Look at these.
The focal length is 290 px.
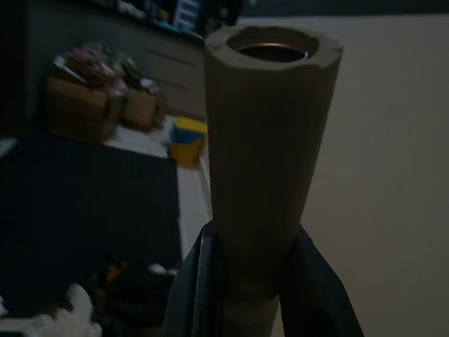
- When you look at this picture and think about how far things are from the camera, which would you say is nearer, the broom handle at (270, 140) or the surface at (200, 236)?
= broom handle at (270, 140)
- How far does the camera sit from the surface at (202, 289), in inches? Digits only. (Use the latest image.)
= 2.7
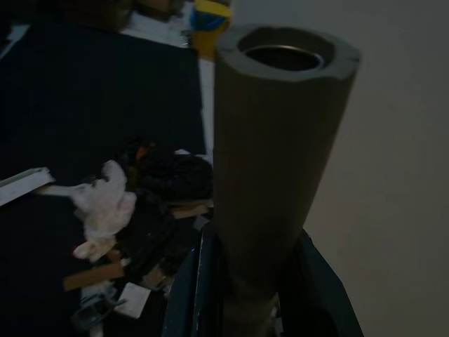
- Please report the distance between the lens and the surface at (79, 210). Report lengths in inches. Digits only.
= 28.2
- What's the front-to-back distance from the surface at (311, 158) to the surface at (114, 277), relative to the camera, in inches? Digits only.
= 22.0
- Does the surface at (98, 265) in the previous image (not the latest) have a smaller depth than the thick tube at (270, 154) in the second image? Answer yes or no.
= No.
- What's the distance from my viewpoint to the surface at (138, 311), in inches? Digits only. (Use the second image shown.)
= 23.0
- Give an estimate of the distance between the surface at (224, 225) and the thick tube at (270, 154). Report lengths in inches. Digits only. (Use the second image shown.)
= 0.9
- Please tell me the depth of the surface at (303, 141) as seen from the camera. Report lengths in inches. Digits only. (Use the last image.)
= 2.2
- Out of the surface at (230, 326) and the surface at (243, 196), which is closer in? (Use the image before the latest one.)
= surface at (243, 196)
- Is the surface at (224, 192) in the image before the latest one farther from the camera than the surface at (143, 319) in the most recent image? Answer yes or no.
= No.
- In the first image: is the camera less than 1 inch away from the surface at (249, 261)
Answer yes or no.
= No.
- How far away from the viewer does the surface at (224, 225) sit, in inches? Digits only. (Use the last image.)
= 2.8
